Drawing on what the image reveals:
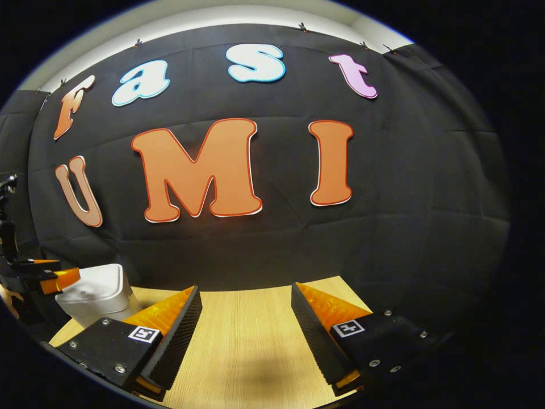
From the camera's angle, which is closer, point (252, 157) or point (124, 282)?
point (124, 282)

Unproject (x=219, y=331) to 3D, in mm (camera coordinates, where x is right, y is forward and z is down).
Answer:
(-140, 415, 451)

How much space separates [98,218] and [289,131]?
0.701 metres

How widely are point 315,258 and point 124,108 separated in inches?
35.97

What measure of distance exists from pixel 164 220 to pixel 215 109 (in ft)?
1.359

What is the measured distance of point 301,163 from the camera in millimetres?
533

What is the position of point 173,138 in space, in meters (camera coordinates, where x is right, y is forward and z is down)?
(-0.274, 0.430, -0.219)

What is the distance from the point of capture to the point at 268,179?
525 mm

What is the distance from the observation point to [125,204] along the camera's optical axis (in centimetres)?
44.1

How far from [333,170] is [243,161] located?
290 millimetres

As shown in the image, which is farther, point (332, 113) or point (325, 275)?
point (325, 275)

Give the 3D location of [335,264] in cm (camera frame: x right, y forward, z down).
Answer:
(26.8, 67.4, 27.0)

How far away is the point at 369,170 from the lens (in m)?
0.593

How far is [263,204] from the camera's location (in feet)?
1.776

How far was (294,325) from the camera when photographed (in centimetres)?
45.2

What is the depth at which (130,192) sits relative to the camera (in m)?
0.438

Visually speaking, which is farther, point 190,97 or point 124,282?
point 190,97

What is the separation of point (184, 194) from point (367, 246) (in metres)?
0.736

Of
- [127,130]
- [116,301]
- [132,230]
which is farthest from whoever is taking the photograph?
[132,230]

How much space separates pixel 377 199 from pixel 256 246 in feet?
1.667

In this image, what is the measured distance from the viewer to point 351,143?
0.552 m

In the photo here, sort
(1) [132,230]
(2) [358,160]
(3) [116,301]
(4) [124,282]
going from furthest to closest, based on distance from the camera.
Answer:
(2) [358,160], (1) [132,230], (4) [124,282], (3) [116,301]

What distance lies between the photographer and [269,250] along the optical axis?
1.936 ft
